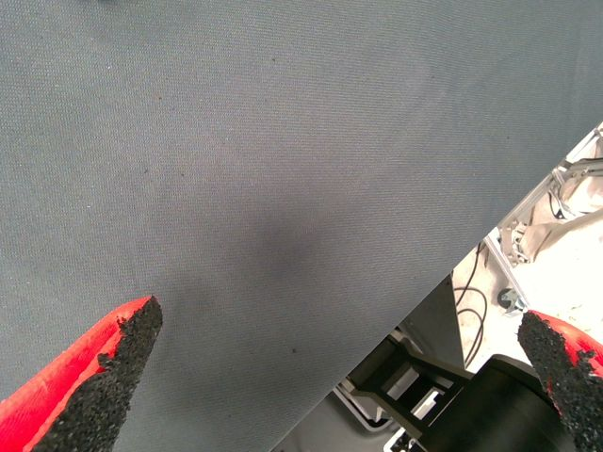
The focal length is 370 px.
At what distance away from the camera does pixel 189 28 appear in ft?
0.47

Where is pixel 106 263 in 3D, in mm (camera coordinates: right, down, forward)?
(-76, 13, 137)

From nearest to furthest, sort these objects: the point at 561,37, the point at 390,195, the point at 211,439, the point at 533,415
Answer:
the point at 211,439 → the point at 390,195 → the point at 561,37 → the point at 533,415

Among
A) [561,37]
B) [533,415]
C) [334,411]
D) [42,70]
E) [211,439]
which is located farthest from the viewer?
[334,411]

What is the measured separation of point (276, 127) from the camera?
0.509ft

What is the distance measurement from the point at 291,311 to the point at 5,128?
0.412ft

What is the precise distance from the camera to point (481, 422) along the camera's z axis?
1.277ft

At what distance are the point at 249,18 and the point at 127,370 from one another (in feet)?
0.45

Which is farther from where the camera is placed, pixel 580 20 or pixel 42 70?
pixel 580 20

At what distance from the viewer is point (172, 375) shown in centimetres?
14.6

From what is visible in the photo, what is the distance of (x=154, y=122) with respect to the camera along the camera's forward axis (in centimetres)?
14.0

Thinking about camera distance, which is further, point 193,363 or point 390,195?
point 390,195

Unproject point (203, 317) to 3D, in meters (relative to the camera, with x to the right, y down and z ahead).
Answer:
(-0.042, 0.036, 0.149)

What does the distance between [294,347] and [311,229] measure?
53mm

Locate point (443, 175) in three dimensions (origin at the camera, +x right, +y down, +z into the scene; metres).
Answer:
(0.068, -0.027, 0.184)

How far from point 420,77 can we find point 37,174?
168 millimetres

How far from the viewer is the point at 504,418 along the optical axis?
0.38m

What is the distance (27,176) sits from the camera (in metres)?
0.13

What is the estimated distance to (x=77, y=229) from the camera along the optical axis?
0.437ft

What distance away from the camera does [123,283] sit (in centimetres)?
13.9

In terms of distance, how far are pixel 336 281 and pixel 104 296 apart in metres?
0.10

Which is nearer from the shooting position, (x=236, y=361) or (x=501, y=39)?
(x=236, y=361)

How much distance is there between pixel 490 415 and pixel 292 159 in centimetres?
38.3
